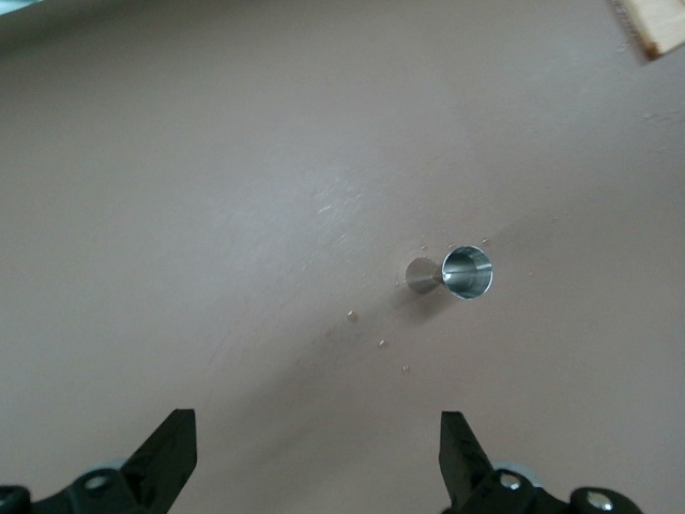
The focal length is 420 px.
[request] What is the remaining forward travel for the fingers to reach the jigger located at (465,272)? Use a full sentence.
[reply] In the gripper's forward direction, the gap from the tips to the jigger located at (465,272) measures 8.9 inches.
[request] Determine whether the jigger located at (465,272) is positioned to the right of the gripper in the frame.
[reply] yes
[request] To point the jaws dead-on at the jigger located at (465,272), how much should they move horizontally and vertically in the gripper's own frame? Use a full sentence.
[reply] Move the gripper 4.8 inches to the right and 1.3 inches up.
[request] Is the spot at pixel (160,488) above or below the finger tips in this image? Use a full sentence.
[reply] The spot at pixel (160,488) appears below the finger tips in the image.
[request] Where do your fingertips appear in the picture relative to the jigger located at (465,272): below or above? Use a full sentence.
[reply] The fingertips appear below the jigger located at (465,272) in the picture.
